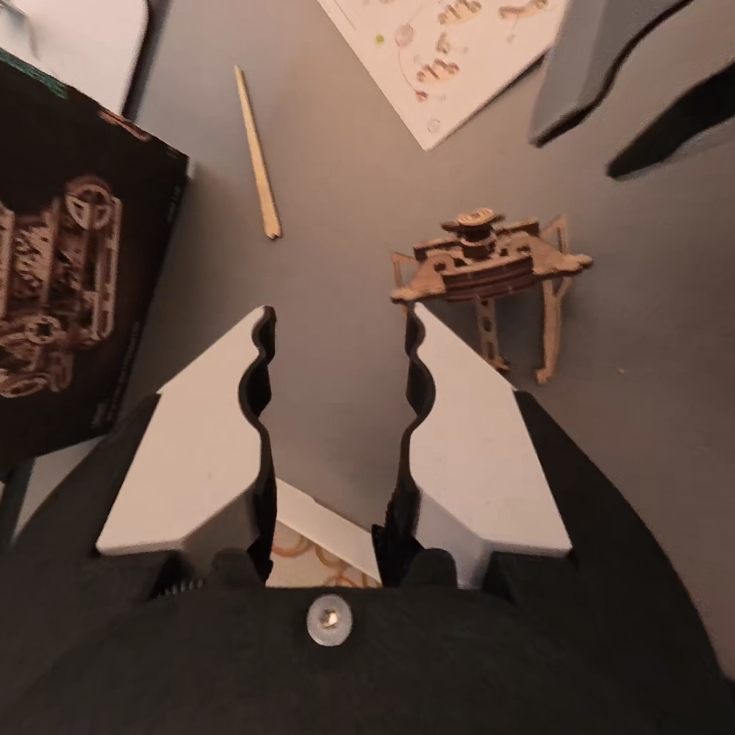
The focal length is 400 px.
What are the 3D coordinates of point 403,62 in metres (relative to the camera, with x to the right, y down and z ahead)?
(0.018, -0.162, 0.201)

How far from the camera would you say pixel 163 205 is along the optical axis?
0.232 m

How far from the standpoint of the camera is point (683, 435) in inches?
7.65

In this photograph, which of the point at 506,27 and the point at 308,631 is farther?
the point at 506,27

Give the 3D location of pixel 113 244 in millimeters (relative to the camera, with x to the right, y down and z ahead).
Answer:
(-145, -70, 212)

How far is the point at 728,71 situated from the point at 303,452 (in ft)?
0.752

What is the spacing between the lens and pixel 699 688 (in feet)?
0.173

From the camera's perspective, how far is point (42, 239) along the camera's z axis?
0.174 meters

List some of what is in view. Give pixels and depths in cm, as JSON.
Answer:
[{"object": "thin wooden stick", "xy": [257, 152], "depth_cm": 22.5}, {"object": "black kit box", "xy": [13, 239], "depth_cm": 16.4}, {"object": "partly built wooden model", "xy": [489, 275], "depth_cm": 14.1}]

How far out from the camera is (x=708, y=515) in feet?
0.642

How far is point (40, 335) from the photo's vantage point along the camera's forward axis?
195 mm

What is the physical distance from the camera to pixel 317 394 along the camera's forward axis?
0.782ft

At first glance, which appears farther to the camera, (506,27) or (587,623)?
(506,27)

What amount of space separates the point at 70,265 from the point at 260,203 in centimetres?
10.8

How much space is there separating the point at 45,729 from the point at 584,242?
0.227 m

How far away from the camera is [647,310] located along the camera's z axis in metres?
0.192

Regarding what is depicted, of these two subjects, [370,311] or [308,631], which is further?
[370,311]

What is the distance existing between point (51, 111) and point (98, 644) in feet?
0.682
